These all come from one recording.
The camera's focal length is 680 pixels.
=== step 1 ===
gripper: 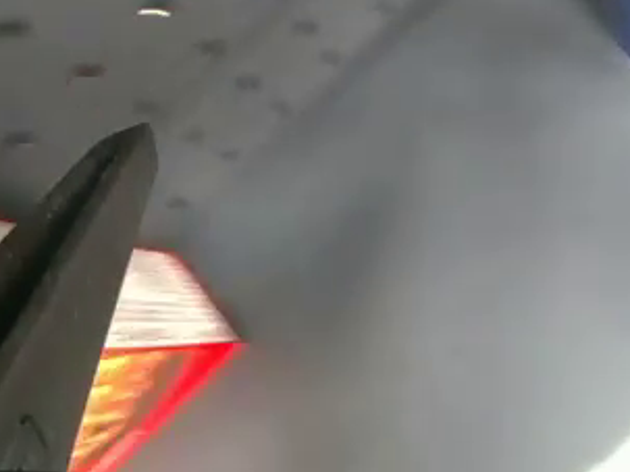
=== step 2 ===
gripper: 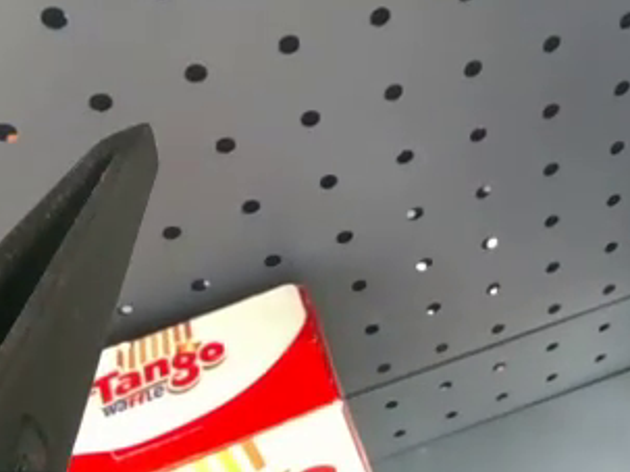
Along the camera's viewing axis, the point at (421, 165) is 212 millimeters out.
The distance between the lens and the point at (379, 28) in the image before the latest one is 227 millimeters.
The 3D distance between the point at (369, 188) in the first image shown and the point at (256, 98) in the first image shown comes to 50 millimeters.
